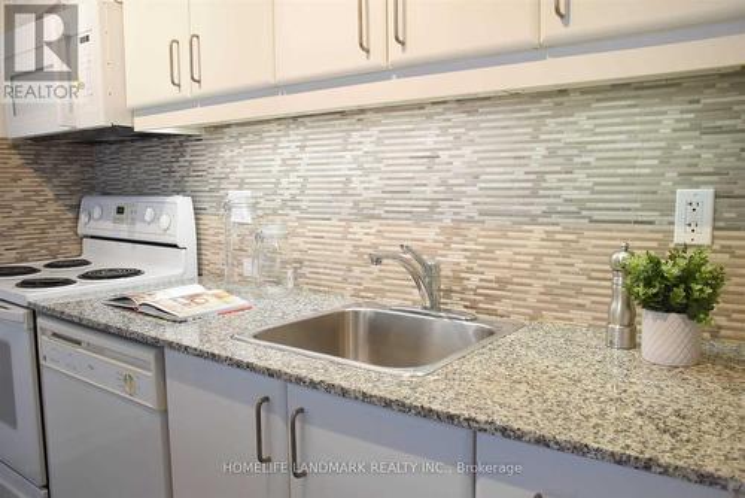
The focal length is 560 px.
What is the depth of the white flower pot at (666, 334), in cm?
109.9
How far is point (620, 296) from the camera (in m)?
1.225
